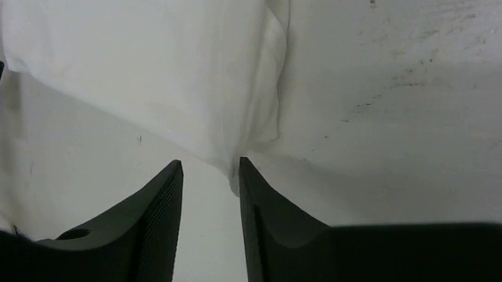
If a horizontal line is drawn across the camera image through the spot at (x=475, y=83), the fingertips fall below it.
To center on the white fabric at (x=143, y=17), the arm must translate left.
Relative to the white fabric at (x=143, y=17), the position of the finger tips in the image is lower.
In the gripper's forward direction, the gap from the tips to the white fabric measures 11 cm.
